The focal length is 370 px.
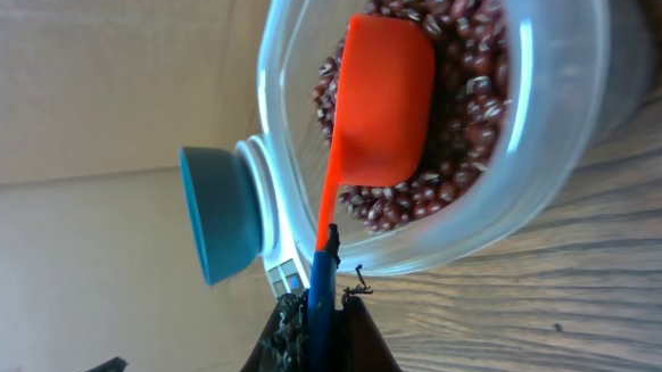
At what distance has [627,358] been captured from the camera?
0.411 ft

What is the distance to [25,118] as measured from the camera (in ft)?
2.298

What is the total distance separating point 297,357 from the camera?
6.2 cm

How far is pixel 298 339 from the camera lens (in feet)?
0.225

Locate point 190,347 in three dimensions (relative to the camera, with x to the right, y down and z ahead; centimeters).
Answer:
(-41.5, 47.7, 109.9)

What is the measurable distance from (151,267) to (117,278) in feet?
0.295

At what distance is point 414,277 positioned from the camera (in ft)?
0.754

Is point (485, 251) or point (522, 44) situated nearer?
point (522, 44)

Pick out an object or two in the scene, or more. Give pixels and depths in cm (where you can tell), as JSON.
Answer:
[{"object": "orange scoop", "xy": [381, 101], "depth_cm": 11.7}, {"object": "clear tub", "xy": [540, 171]}]

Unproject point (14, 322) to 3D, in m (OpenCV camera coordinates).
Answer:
(-0.797, 0.343, 0.936)

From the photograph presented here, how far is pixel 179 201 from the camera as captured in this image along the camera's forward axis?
115.0 centimetres

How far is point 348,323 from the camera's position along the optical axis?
75 mm

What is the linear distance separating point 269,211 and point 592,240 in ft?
0.999

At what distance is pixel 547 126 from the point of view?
61mm

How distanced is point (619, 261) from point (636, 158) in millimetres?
35

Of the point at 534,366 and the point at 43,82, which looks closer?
the point at 534,366

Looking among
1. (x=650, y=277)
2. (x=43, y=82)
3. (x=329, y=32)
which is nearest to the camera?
(x=650, y=277)

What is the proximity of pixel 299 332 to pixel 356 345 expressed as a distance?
0.46 inches
